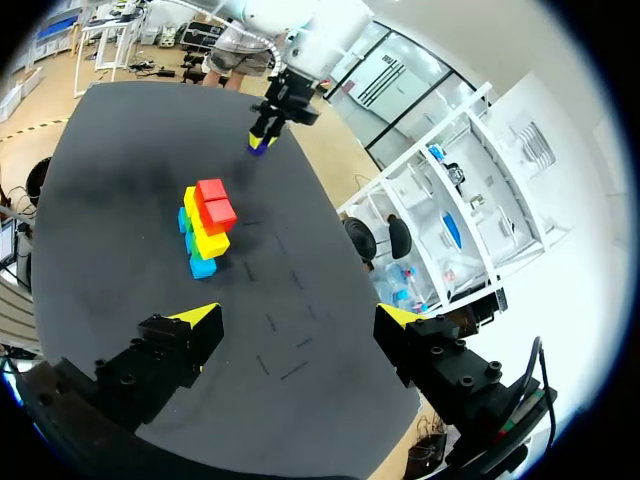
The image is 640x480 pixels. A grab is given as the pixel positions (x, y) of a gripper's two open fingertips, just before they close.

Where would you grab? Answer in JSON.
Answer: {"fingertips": [[182, 224], [235, 210]]}

